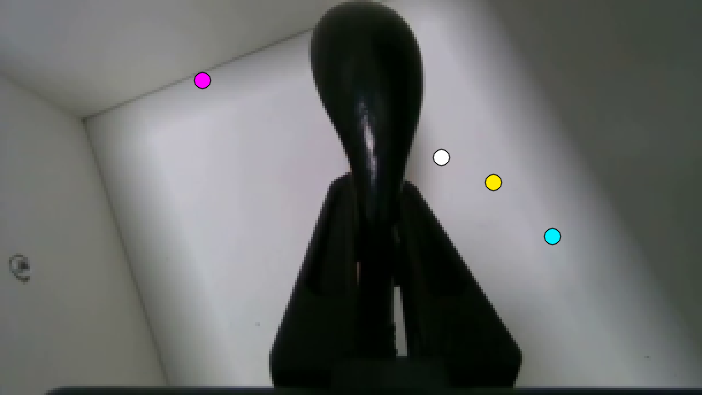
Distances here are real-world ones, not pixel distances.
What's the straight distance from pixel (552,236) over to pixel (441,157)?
about 6.8 centimeters
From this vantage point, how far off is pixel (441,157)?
about 18.7 centimeters
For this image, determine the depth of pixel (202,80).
about 19.7 centimeters
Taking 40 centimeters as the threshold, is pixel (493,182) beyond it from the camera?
nope
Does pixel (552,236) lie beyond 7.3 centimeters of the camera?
yep
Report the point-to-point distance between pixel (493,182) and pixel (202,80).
about 16.6 centimeters
